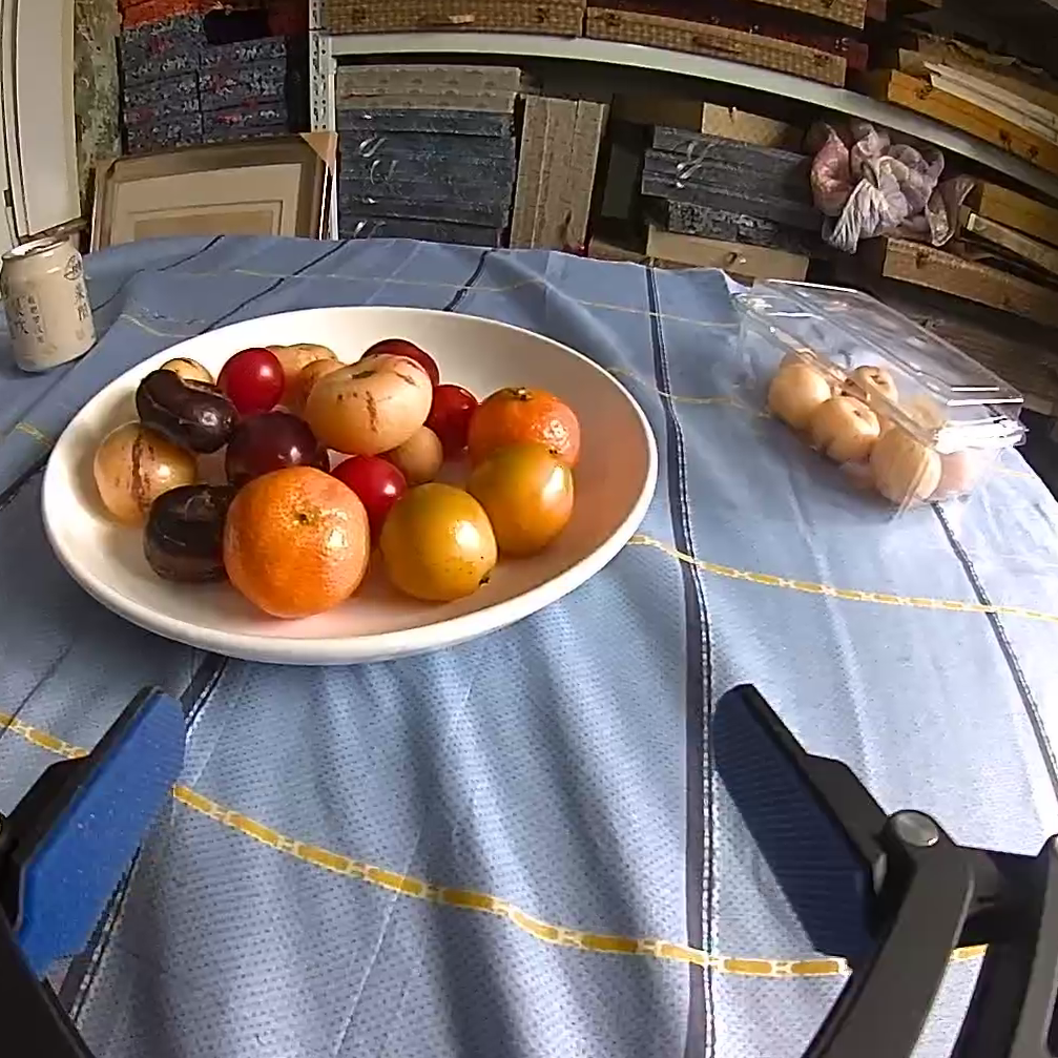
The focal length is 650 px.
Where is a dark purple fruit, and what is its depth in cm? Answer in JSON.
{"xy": [195, 416], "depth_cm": 22.8}
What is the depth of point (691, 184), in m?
1.098
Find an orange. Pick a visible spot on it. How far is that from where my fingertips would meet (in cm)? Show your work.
Where the fingertips would meet: pixel (451, 692), depth ≈ 12.9 cm
Orange: pixel (295, 535), depth ≈ 18.5 cm
Forward = object depth - fingertip depth = 18.5 - 12.9 = 5.6 cm
Right of the fingertips ≈ -4.5 cm
Down from the fingertips ≈ -3.0 cm
Straight-line distance = √(forward² + right² + down²) = √(5.6² + (-4.5)² + (-3.0)²) = 7.8 cm
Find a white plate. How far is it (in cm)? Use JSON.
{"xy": [482, 354], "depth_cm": 34.2}
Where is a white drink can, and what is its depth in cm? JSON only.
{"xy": [44, 293], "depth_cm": 36.1}
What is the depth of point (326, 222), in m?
1.290
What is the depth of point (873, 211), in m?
0.913
